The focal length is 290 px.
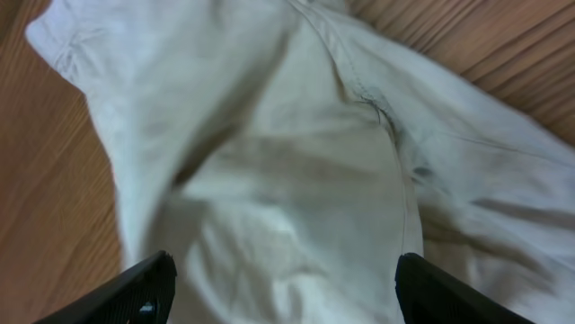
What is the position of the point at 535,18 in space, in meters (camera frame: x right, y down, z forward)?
(0.156, -0.089, 0.180)

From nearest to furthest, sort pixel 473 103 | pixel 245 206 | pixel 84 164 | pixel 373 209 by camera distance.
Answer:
pixel 473 103
pixel 373 209
pixel 245 206
pixel 84 164

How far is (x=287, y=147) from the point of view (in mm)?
245

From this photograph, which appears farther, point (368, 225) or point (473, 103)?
point (368, 225)

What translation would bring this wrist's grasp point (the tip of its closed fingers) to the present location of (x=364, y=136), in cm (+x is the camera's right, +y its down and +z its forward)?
(6.1, -5.3, 12.7)

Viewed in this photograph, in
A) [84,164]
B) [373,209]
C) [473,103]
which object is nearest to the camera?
[473,103]

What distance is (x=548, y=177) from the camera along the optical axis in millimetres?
186

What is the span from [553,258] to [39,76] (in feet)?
1.728

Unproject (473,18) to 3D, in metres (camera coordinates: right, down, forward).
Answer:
(0.125, -0.094, 0.191)

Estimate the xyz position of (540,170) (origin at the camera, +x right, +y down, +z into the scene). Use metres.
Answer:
(0.166, 0.006, 0.187)

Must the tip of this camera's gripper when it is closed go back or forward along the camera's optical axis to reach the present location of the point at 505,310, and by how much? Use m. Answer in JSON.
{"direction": "back", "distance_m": 0.036}

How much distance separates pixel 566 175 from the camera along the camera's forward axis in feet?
0.598

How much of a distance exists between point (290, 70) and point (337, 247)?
5.70 inches

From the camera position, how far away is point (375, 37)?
8.05 inches

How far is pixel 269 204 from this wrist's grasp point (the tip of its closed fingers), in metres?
0.151

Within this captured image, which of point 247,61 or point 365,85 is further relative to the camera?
point 247,61

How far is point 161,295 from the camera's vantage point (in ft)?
0.281

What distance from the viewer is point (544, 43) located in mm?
181

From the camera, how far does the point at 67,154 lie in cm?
35.2

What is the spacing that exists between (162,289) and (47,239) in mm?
424

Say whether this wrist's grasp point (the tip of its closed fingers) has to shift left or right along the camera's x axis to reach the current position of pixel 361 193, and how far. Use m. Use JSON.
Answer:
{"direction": "right", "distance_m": 0.059}

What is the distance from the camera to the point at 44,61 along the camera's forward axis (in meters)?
0.342

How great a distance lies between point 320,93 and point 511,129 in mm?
131

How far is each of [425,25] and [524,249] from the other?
0.167 m

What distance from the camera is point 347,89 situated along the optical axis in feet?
0.728

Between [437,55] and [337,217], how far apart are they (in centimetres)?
13.7

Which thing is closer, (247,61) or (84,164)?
(247,61)
